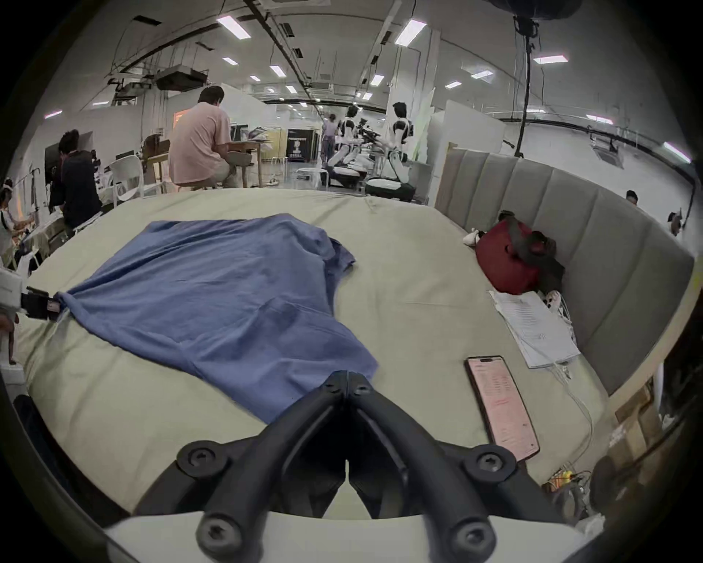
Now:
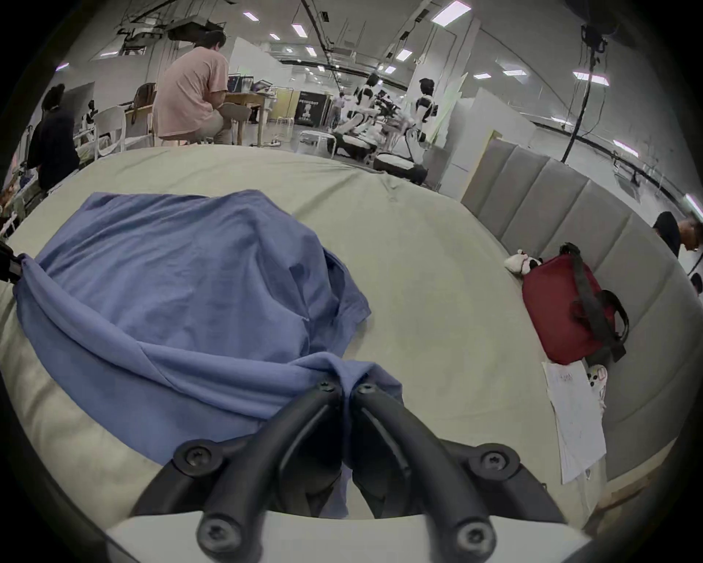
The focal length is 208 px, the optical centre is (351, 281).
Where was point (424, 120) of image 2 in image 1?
[403, 141]
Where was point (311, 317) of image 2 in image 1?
[326, 258]
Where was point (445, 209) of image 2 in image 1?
[416, 213]
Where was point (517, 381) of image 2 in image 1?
[461, 294]
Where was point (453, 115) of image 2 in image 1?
[430, 130]
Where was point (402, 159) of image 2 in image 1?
[389, 181]
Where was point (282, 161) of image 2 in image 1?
[292, 196]
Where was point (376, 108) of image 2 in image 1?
[359, 137]
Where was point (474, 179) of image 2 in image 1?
[441, 186]
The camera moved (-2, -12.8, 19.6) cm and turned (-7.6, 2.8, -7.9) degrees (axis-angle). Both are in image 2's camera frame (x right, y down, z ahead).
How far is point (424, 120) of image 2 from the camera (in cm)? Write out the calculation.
In image 1: (403, 141)
Lens distortion: too large to triangulate
Depth ≈ 195.7 cm
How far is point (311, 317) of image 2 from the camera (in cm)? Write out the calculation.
In image 1: (326, 258)
Lens distortion: small
Corrected for the turn = (326, 258) rotated by (7.6, -2.8, 7.9) degrees = (320, 225)
Parallax in y = 225 - 317 = -92 px
Pixels from centre = 225 - 281 = -56 px
Depth = (focal length · move down - pixels from centre · move ahead) / parallax = (208 · (-12.8) - (-56) · 19.6) / (-92) = (-2662.4 - (-1097.6)) / (-92) = -1564.8 / (-92) = 17.0 cm
